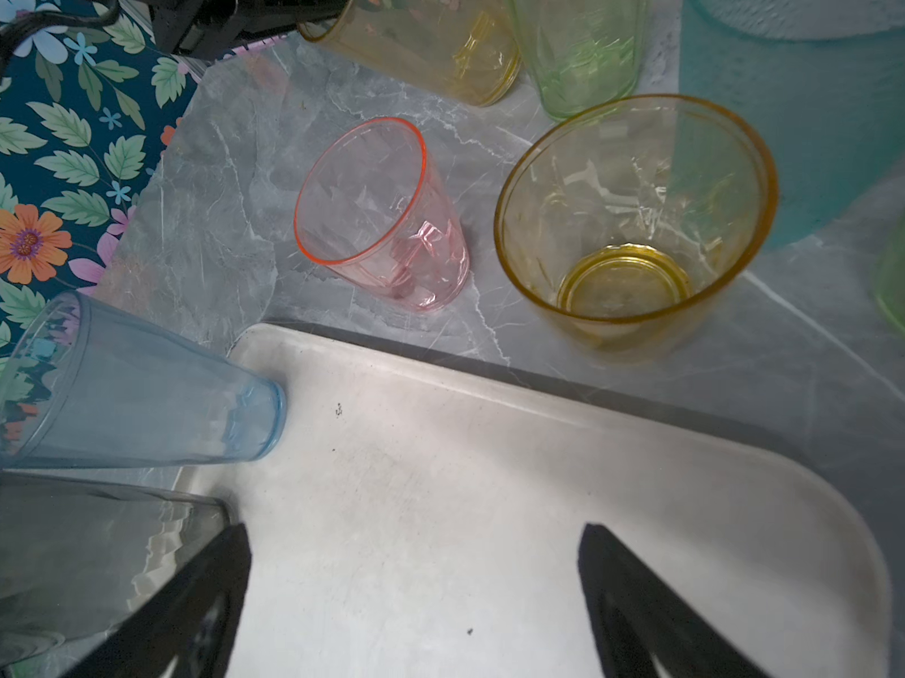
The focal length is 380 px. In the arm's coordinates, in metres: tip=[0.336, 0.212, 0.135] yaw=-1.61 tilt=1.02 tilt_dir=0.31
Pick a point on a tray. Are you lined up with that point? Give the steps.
Tray: at (425, 492)
Spot straight below the gripper: (523, 536)
Offset right in the picture ≈ -0.052 m
Offset up in the picture ≈ 0.021 m
Picture right, in the arm's axes = (cos(yaw), sin(yaw)) = (cos(-1.61), sin(-1.61)) = (-0.039, -0.999)
Picture up, in the arm's axes = (-sin(yaw), cos(yaw)) = (0.999, -0.039)
Move = offset right × picture right + offset up × picture up = -0.052 × (-0.039, -0.999) + 0.021 × (0.999, -0.039) = (0.023, 0.051) m
New position = tip + move = (0.336, 0.212) + (0.023, 0.051) = (0.359, 0.263) m
Length of the move = √(0.023² + 0.051²) = 0.056 m
Lined up (within 0.02 m)? 0.056 ≥ 0.02, so no
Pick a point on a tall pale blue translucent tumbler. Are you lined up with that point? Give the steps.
Tall pale blue translucent tumbler: at (112, 394)
Spot straight below the gripper: (523, 536)
Offset right in the picture ≈ -0.162 m
Offset up in the picture ≈ 0.060 m
Picture right, in the arm's axes = (cos(yaw), sin(yaw)) = (cos(-1.61), sin(-1.61)) = (-0.039, -0.999)
Picture up, in the arm's axes = (-sin(yaw), cos(yaw)) = (0.999, -0.039)
Move = offset right × picture right + offset up × picture up = -0.162 × (-0.039, -0.999) + 0.060 × (0.999, -0.039) = (0.066, 0.159) m
New position = tip + move = (0.336, 0.212) + (0.066, 0.159) = (0.402, 0.371) m
Length of the move = √(0.066² + 0.159²) = 0.172 m
Lined up (within 0.02 m)? 0.172 ≥ 0.02, so no
